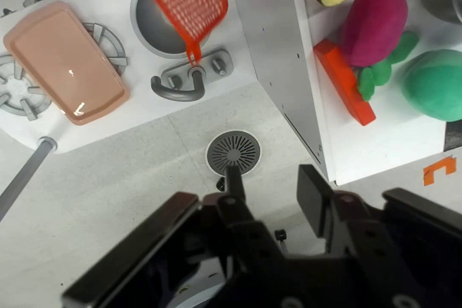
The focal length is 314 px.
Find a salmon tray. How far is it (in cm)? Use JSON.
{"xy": [66, 65], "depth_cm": 63.4}
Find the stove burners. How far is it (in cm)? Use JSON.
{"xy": [29, 111], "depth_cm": 67.7}
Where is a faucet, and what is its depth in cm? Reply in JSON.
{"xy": [180, 95], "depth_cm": 51.8}
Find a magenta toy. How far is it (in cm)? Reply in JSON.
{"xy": [374, 32], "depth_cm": 24.1}
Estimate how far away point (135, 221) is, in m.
1.492
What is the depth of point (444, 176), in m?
1.425
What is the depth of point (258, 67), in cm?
61.8
